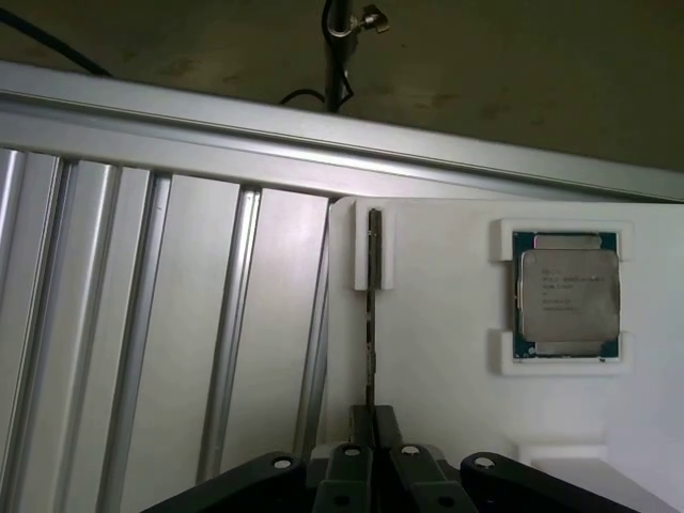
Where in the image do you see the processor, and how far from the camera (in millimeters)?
(566, 296), 172 millimeters

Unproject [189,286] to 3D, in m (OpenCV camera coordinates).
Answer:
(-0.066, 0.011, 0.184)

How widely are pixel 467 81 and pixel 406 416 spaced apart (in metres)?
1.116

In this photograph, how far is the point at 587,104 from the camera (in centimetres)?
112.2

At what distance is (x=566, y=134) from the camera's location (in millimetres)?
1108

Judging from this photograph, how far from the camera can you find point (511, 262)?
0.180m

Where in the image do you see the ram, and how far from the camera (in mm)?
(373, 310), 174 mm

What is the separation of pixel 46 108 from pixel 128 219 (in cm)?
6.2

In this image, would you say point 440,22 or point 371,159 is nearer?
point 371,159

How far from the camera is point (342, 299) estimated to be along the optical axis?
0.183 metres

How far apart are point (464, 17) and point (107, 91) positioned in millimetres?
1183

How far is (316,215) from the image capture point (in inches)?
7.40

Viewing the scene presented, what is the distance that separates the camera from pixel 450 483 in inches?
3.52

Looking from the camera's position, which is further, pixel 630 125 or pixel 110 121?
pixel 630 125

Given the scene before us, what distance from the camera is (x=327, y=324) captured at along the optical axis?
184 mm

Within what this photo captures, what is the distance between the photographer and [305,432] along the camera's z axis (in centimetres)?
18.4

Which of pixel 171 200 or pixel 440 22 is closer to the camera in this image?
pixel 171 200

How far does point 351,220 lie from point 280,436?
99mm

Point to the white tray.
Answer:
(449, 354)

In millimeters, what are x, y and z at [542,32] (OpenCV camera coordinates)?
(547, -623, 1132)
